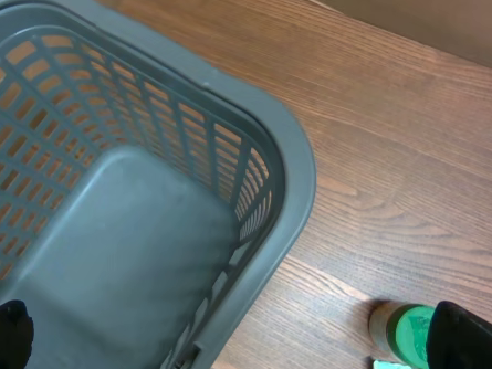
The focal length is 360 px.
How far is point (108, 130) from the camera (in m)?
0.466
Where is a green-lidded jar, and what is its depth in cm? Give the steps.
Location: (399, 323)
Edge pixels: (397, 358), (403, 303)
Apparent size = √((403 - 397)² + (358 - 303)²) = 55 px
True size ≈ 5.8 cm
Distance from the camera = focal length × true size / apparent size = 360 × 5.8 / 55 = 38.0 cm
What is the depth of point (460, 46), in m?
0.522
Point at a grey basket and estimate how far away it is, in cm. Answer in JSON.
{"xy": [86, 178], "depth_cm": 50.4}
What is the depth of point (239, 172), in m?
0.332
